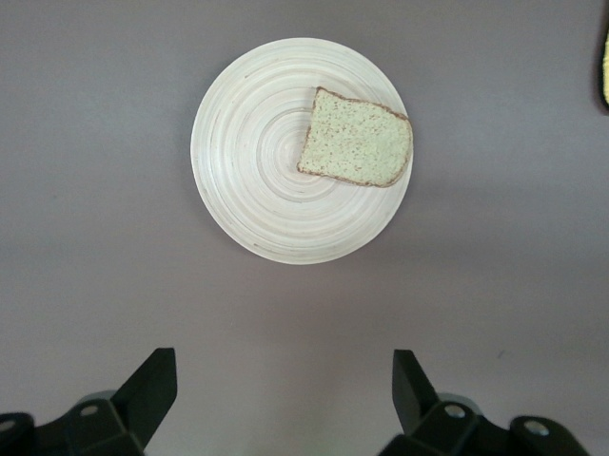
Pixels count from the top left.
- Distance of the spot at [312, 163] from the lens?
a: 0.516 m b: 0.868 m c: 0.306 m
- a
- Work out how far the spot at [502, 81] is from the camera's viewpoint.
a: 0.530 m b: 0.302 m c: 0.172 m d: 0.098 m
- a
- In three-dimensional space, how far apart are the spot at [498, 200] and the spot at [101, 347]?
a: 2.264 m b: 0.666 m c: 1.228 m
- b
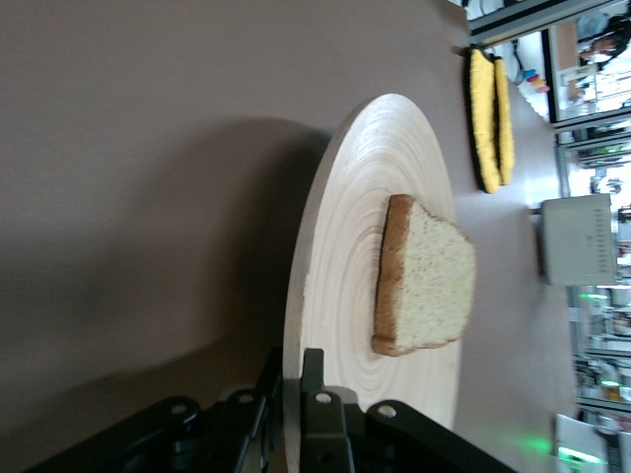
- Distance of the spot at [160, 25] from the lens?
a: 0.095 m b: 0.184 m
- b
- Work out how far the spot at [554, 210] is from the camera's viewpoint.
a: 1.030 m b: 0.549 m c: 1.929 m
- a
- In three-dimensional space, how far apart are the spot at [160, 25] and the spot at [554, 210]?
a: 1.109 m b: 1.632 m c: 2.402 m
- a
